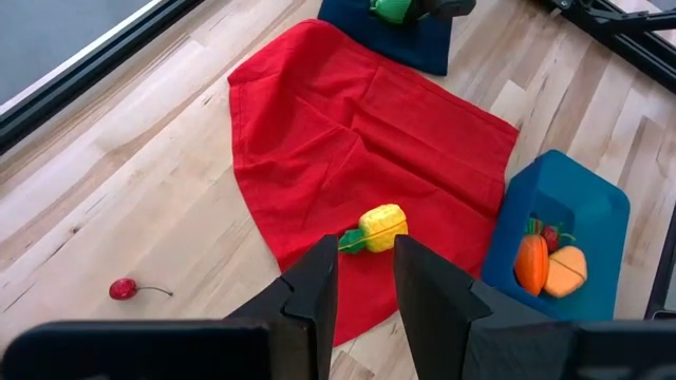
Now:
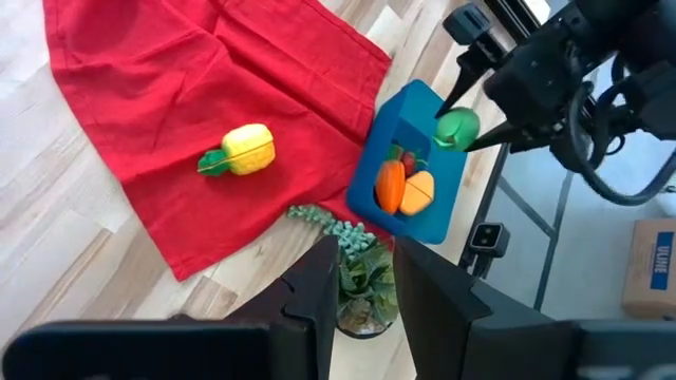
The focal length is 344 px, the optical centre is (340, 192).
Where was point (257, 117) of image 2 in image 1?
[390, 198]
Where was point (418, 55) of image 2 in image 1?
[549, 122]
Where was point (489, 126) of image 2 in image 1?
[650, 190]
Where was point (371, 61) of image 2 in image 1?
[497, 135]
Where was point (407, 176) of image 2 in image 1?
[550, 253]
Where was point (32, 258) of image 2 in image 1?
hidden
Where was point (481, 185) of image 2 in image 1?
[649, 263]
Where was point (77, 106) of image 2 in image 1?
[248, 196]
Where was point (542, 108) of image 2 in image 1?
out of view
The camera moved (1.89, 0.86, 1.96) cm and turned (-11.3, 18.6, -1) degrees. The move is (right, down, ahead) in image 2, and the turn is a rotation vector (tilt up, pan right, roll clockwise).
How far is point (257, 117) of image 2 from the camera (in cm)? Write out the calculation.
In image 1: (390, 198)
Lens distortion: small
Corrected for the turn = (390, 198) rotated by (11.3, -18.6, 1) degrees = (277, 129)
Shift in x = 277 − 257 = 20 px
Pixels from centre = 277 − 340 = -63 px
Depth = (focal length × move right − pixels from centre × move ahead) ÷ shift = (344 × 1.89 − (-63) × 1.96) ÷ 20 = (650.16 − (-123.48)) ÷ 20 = 773.64 ÷ 20 = 38.7 cm
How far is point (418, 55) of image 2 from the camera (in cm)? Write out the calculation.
In image 1: (549, 122)
Lens distortion: small
Corrected for the turn = (549, 122) rotated by (11.3, -18.6, 1) degrees = (426, 64)
Shift in y = 64 − 55 = 9 px, too small to triangulate
Depth by eye ≈ 54.4 cm
